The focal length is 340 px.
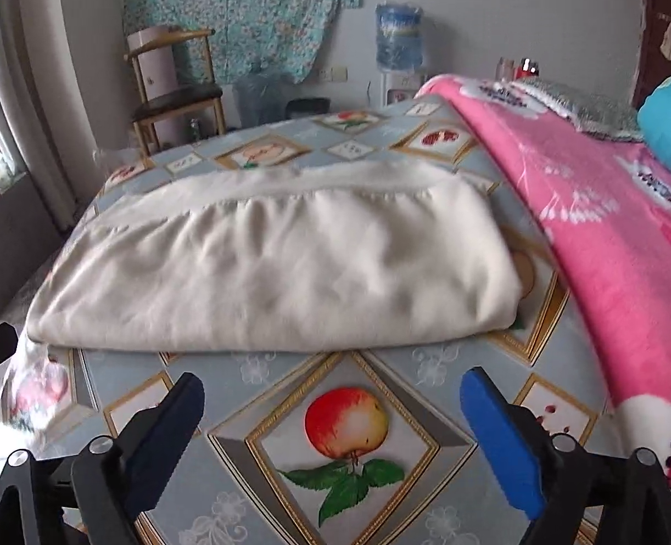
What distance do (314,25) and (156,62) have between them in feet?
2.93

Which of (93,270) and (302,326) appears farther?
(93,270)

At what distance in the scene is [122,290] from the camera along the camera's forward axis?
0.945 feet

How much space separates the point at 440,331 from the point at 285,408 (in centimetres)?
12.7

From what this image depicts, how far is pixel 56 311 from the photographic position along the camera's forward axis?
10.32 inches

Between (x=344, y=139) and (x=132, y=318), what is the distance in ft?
1.48

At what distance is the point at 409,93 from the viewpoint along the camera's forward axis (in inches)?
66.39

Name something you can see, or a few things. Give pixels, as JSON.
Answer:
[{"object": "pink flowered blanket", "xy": [635, 262]}]

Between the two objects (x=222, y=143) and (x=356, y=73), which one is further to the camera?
(x=356, y=73)

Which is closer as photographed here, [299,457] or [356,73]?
[299,457]

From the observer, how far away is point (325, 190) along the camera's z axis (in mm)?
351

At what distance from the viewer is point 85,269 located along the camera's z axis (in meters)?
0.31

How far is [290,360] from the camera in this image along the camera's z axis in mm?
256

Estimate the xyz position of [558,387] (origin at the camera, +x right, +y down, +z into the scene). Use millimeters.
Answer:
(174, 87, 211)

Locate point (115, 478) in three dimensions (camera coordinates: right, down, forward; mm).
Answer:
(-52, 48, 56)

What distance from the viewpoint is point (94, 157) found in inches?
48.17

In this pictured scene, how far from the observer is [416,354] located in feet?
0.84

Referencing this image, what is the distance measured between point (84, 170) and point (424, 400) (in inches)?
75.73
